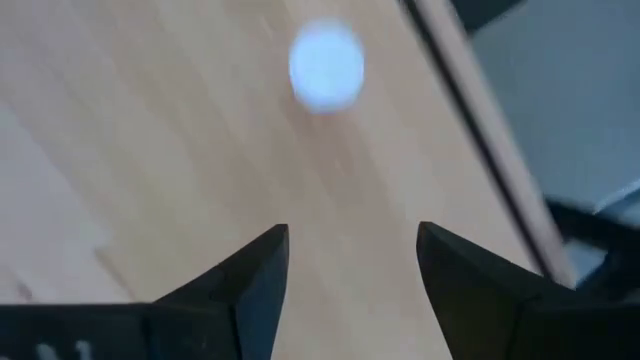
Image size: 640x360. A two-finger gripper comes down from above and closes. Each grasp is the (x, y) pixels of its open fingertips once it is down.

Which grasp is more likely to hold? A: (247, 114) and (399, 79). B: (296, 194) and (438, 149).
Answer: A

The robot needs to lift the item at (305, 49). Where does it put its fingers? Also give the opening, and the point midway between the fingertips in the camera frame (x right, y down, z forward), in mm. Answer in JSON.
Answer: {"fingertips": [[269, 53], [369, 108]], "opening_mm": 48, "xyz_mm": [-2, -42, 138]}

